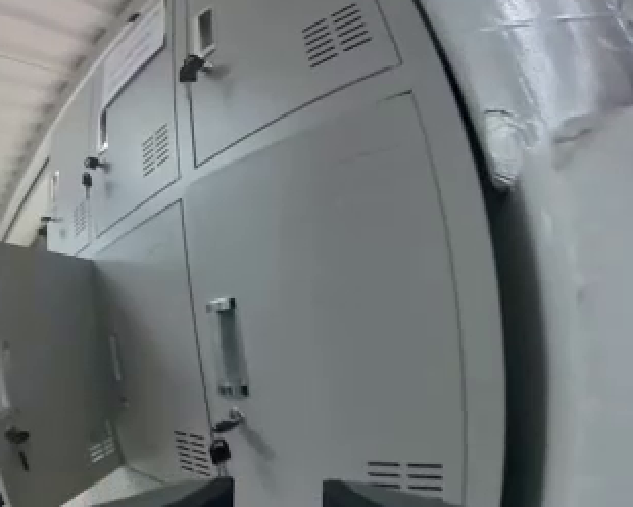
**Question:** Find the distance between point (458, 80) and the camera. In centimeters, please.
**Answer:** 31.5

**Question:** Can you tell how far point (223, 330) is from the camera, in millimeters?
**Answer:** 322

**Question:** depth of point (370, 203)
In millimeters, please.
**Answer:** 268

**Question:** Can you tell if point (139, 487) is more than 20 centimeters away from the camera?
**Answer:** Yep

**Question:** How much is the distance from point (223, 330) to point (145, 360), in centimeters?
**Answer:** 18.9

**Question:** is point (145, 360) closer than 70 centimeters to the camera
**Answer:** Yep

